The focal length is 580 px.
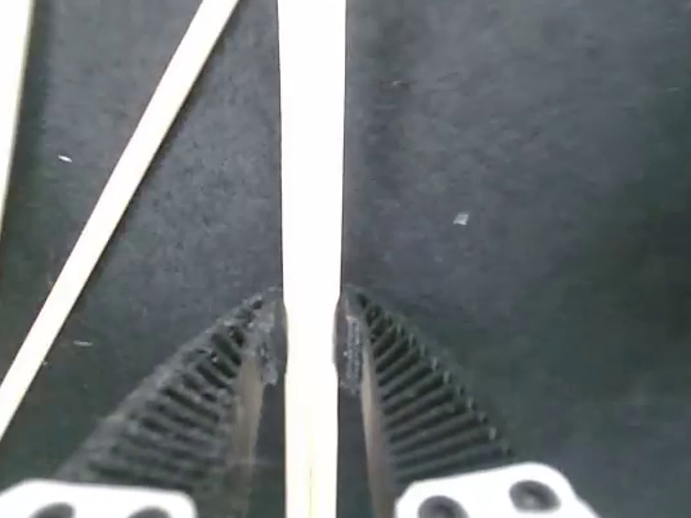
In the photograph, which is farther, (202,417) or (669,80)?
(669,80)

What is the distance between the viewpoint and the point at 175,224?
15.5cm

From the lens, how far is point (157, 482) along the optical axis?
0.09m

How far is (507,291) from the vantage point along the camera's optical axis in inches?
6.47

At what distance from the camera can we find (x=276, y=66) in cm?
14.6

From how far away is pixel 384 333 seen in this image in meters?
0.12

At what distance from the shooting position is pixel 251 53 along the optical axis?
0.14 metres

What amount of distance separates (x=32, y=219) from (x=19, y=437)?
64 millimetres

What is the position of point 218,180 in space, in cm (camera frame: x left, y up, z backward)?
(3.3, 2.1, -15.3)

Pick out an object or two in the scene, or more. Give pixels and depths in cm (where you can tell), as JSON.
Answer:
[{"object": "flat chopstick", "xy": [310, 125]}, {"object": "black counter", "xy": [561, 125], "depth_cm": 15.3}]

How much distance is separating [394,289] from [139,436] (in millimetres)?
86

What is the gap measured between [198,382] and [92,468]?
22mm

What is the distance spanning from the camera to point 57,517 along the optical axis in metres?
0.08

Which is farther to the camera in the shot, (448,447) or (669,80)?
(669,80)

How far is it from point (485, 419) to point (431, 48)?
9.4cm

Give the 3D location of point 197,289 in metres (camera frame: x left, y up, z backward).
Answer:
(0.040, -0.008, -0.160)

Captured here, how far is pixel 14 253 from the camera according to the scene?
156 millimetres
